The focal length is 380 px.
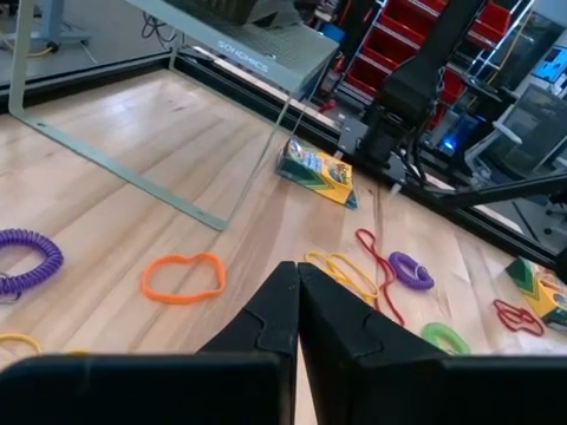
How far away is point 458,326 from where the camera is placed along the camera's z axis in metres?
0.406

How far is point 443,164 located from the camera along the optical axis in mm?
3693

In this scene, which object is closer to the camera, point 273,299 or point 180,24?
point 273,299

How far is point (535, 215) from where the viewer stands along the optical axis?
11.969 feet

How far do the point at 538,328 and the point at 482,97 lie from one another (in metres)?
3.552

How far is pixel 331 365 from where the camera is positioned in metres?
0.071

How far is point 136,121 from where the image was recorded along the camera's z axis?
43.2 centimetres

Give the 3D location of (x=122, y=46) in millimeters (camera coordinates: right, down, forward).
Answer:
(-1154, -1185, 2667)

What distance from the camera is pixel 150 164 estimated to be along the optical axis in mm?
377

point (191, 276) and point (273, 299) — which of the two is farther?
point (191, 276)

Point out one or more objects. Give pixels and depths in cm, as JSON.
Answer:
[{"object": "purple coil", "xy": [7, 262], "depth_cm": 22.4}]

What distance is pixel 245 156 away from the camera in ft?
1.591

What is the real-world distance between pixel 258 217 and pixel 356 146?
1.010 feet

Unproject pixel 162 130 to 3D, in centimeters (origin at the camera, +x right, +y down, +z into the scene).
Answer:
(-14.3, -9.6, 44.2)

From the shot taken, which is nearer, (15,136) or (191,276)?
(191,276)

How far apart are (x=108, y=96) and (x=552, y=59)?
4.052m

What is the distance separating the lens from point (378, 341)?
63 mm

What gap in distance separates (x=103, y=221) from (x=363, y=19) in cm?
378.2
